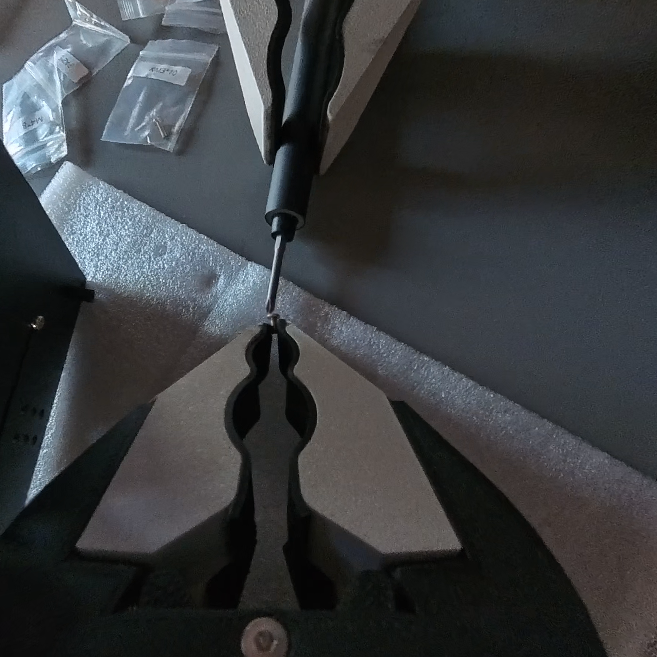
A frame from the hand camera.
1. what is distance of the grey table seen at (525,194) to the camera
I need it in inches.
6.8
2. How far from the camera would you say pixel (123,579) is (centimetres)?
5.4
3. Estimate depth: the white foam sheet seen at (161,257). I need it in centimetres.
17.1
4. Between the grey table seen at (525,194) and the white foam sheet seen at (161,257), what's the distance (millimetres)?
149
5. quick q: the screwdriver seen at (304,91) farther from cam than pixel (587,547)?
yes
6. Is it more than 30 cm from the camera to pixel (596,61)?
no
